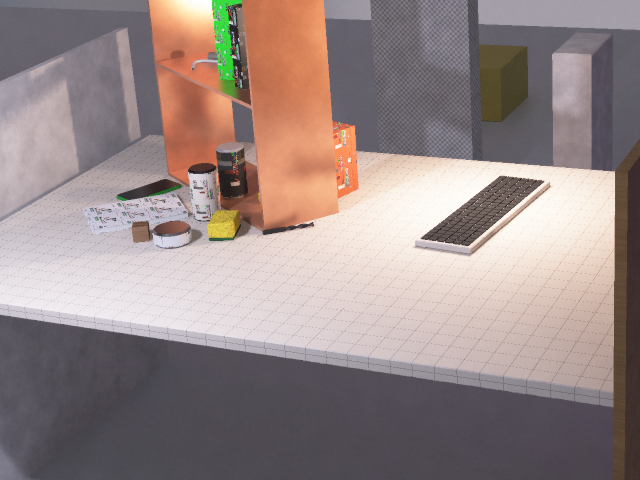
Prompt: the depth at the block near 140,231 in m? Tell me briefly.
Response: The distance between the lens and the block near 140,231 is 3.10 m.

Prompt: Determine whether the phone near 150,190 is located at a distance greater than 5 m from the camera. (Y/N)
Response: N

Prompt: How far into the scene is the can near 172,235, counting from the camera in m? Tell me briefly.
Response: The can near 172,235 appears at a camera distance of 3.05 m.

